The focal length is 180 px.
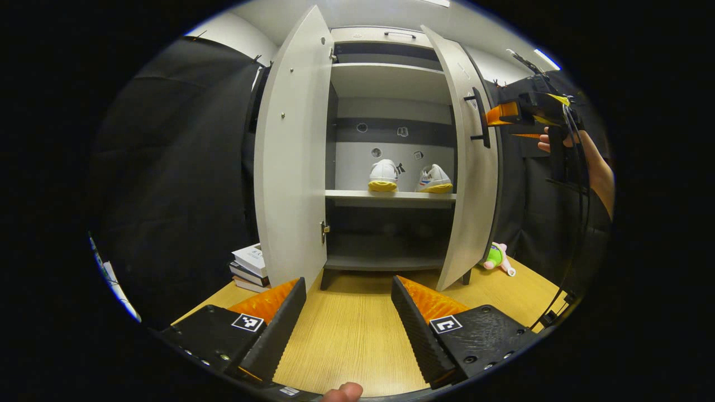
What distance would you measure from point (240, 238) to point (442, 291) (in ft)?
3.077

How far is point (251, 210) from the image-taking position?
79.1 centimetres

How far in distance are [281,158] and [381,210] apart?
0.551m

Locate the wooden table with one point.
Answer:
(357, 340)

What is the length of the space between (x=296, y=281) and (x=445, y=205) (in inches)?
28.12

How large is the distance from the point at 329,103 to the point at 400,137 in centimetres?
32.0

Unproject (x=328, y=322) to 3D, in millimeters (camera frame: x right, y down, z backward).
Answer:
(-72, 348, -359)

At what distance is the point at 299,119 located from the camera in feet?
0.813

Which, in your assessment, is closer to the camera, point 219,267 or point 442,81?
point 442,81

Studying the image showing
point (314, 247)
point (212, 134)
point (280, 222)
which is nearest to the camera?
point (280, 222)

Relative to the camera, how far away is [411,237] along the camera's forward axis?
2.230 ft

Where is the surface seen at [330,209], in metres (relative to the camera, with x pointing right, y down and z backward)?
(-0.083, 0.022, -0.576)

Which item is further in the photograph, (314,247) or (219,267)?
(219,267)

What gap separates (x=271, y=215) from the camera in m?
0.195

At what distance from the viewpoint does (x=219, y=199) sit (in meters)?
0.653

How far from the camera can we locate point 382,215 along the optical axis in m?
0.719

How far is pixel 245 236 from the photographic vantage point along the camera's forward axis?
31.55 inches

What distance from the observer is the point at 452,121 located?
607 mm
